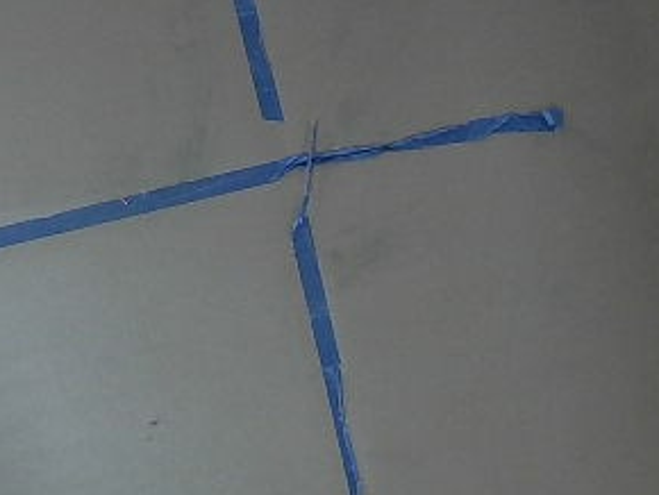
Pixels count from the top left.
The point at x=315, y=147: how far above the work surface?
0.0 centimeters
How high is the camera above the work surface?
51.4 centimeters
